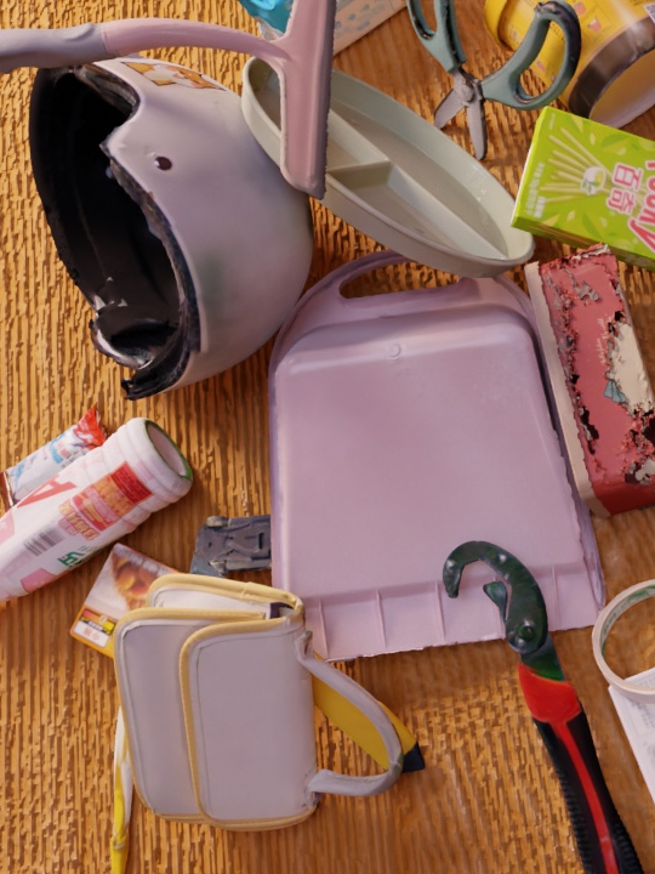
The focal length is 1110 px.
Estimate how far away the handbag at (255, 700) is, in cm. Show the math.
Edges: (122, 719), (393, 721)
Actual size ≈ 17.2 cm
Size in the image = sqrt((393 - 122)^2 + (721 - 719)^2) = 271 px
Depth = focal length * actual size / size in the image = 1110 * 17.2 / 271 = 70.5 cm
